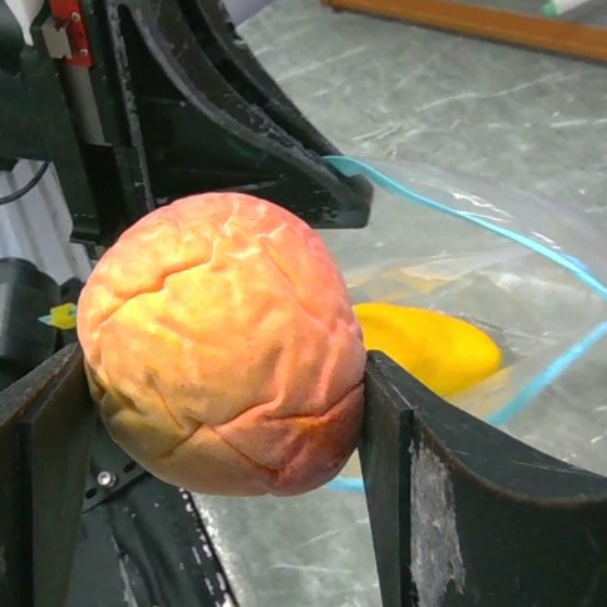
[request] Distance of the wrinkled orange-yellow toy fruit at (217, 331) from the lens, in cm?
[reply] The z-distance from the camera to the wrinkled orange-yellow toy fruit at (217, 331) is 11.7 centimetres.
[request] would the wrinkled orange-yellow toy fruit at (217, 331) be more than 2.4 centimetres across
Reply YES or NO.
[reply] YES.
